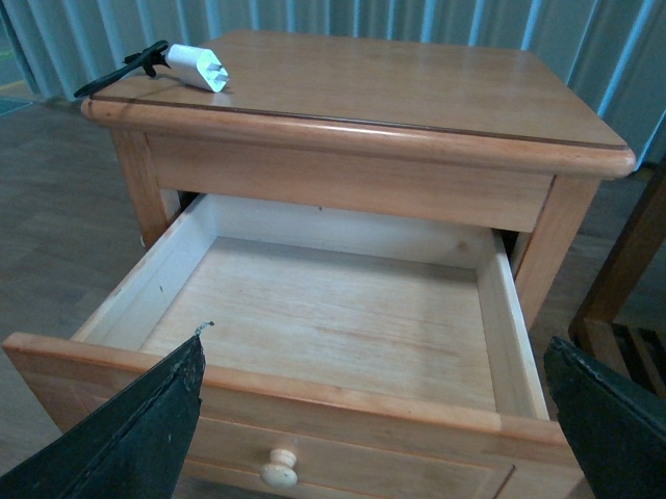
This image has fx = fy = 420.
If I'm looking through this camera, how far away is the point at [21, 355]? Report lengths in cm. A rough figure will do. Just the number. 27
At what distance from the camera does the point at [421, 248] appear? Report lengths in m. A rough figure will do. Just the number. 0.50
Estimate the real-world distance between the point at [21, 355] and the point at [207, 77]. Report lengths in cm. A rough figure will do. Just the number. 27
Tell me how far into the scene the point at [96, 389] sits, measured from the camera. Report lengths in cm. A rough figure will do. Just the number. 28
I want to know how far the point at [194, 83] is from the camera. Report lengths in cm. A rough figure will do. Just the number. 39
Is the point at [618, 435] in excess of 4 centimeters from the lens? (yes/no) Yes
